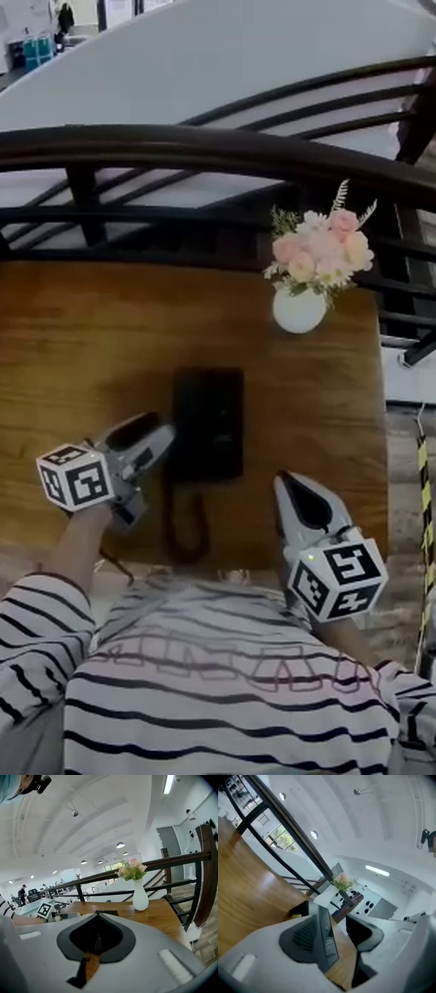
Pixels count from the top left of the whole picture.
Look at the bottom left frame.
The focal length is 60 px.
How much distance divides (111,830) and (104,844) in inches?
57.57

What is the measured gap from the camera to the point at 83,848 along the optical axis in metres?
4.49

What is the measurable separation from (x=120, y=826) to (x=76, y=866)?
4.57 metres

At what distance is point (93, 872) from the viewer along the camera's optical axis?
6265 millimetres

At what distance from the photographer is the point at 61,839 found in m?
2.73

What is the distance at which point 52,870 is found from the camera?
3539mm

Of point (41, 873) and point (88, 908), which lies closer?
point (88, 908)

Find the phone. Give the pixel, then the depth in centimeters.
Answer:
(109, 912), 32.7 centimeters

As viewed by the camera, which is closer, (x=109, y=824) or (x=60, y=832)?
(x=60, y=832)

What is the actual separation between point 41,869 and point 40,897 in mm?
2910

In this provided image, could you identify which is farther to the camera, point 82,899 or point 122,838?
point 122,838

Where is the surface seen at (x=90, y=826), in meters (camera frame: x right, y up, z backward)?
(-0.917, 3.194, -2.743)

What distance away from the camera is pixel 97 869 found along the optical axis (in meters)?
6.11

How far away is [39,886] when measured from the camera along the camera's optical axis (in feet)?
9.63

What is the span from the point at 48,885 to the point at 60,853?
274.8 cm

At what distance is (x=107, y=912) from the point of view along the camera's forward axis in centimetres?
32.6

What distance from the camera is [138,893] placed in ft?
1.35

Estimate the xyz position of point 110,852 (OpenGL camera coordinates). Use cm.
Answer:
(20.5, 296.6, -570.3)
